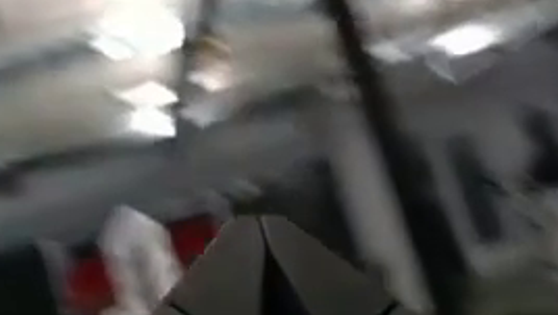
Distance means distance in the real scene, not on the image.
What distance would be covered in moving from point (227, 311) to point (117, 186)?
16.638 ft

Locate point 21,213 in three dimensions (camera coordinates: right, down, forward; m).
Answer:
(-1.890, 0.413, 4.791)

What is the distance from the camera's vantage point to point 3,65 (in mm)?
3421

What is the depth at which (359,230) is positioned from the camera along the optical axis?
5163 millimetres

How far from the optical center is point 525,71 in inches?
215.70

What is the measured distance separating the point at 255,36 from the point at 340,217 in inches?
69.68

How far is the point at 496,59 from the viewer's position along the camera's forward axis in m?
5.568

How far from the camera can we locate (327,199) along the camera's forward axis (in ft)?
17.010

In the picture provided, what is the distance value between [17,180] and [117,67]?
1.621 meters

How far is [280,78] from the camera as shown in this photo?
4.640 metres

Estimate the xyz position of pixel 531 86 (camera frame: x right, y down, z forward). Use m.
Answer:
(1.945, -0.556, 5.440)

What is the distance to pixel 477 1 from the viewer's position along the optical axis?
4.575m

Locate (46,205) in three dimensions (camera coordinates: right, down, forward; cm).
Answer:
(-172.0, 35.4, 484.7)

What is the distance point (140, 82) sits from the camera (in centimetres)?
406.3

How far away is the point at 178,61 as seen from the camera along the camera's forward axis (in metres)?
3.957

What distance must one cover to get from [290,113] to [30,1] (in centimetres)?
262.6

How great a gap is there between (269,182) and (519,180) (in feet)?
6.230
